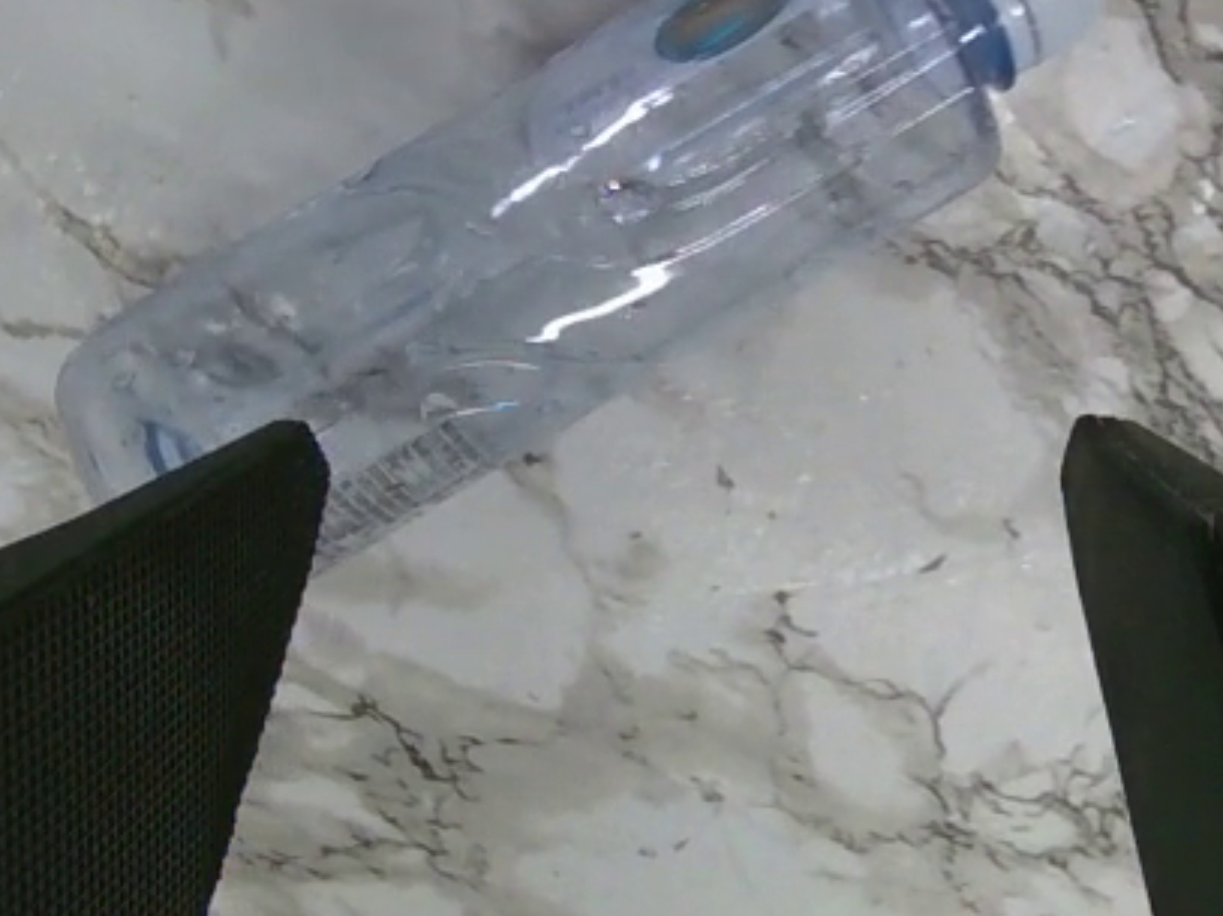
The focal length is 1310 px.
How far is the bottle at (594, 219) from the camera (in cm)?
22.5
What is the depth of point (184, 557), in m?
0.11
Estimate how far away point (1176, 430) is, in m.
0.30
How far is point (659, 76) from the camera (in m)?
0.21
